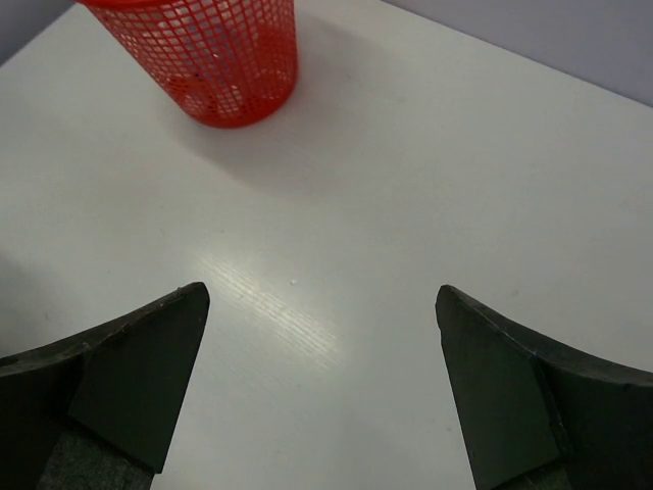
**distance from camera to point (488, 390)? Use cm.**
About 9.8 cm.

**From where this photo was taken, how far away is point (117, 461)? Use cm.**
About 9.1 cm.

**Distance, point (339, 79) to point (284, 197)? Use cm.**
About 19.1 cm.

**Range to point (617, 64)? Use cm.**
About 47.1 cm.

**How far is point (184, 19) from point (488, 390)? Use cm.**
About 38.3 cm.

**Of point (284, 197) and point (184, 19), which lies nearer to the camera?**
Point (184, 19).

